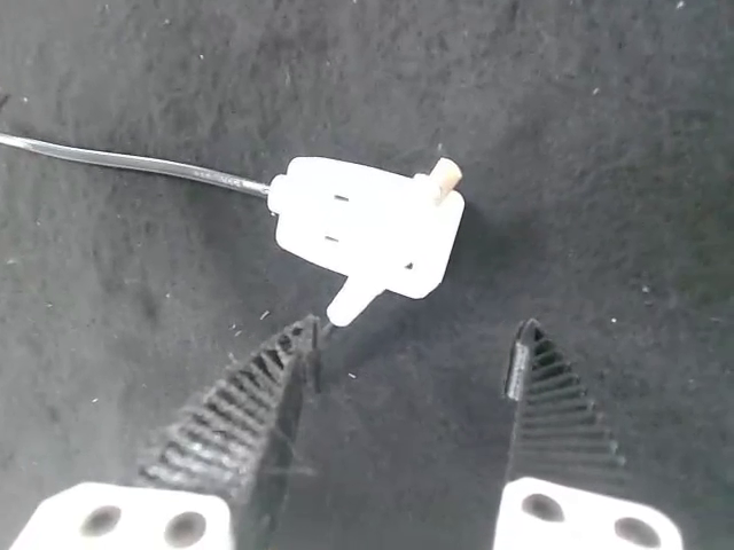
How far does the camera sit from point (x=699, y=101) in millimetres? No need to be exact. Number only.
124

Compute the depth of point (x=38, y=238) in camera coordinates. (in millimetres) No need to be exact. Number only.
212

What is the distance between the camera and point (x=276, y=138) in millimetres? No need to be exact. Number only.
166

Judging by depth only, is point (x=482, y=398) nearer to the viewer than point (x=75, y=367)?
yes

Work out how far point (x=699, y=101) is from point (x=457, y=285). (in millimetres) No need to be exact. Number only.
75

